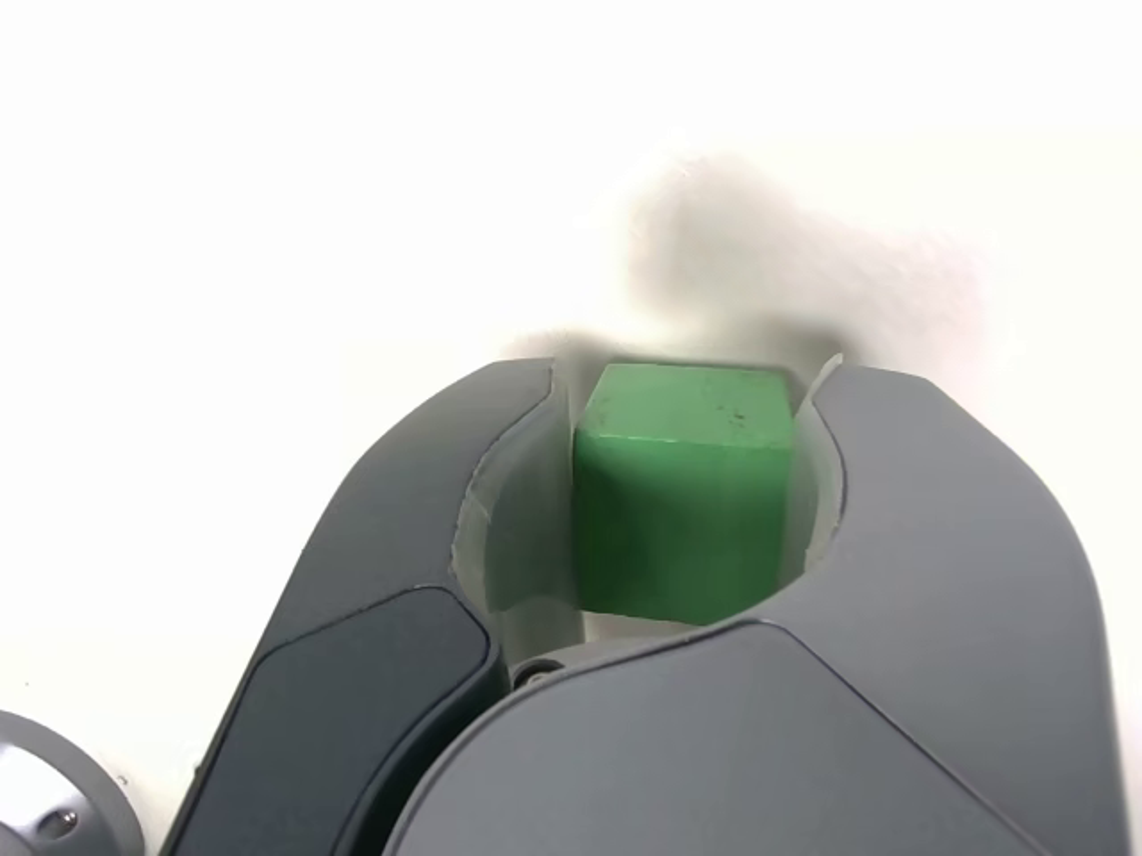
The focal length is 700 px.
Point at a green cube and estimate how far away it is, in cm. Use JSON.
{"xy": [684, 450], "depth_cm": 12.1}
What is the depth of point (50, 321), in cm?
20.3
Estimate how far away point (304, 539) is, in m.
0.215
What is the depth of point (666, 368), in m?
0.156
